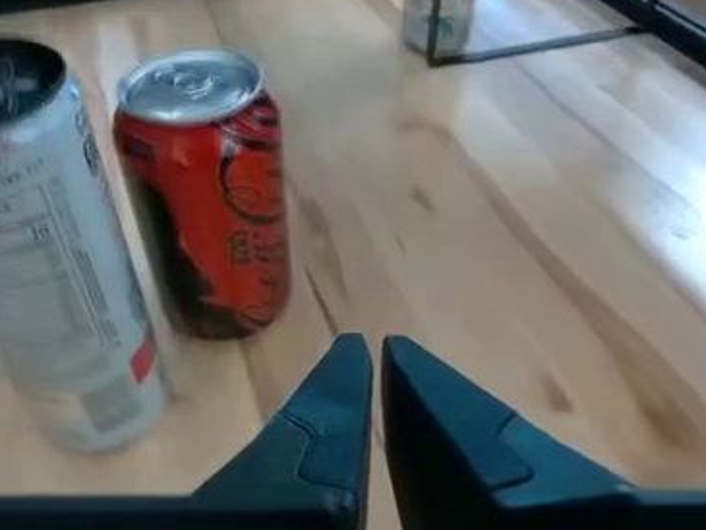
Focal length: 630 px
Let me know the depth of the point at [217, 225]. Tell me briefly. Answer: About 0.241 meters.
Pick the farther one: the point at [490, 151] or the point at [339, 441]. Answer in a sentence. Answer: The point at [490, 151] sits farther back.
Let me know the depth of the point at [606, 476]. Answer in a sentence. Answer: The point at [606, 476] sits about 0.063 meters away.
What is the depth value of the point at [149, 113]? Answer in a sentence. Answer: It's roughly 0.219 meters from the lens.
